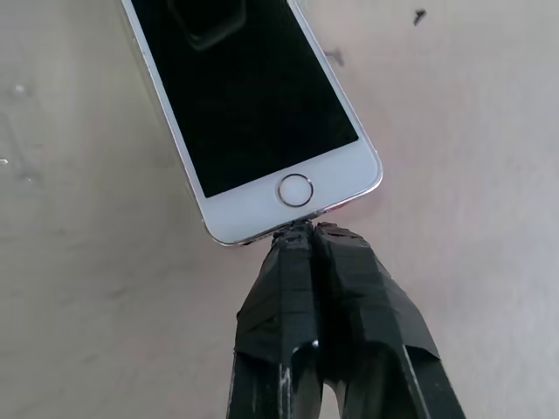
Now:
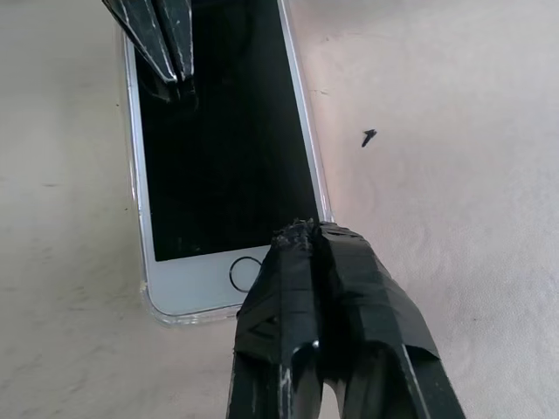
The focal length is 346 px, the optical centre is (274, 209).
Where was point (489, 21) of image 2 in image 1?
out of view
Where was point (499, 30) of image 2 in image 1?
out of view
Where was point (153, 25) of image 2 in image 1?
out of view
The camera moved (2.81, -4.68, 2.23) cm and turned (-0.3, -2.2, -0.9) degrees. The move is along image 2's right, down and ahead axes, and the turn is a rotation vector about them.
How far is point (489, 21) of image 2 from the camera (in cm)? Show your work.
Match in image 1: out of view, so can't triangulate
Depth by eye: about 12.0 cm
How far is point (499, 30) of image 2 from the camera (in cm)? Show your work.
Match in image 1: out of view, so can't triangulate
Depth by eye: about 11.9 cm
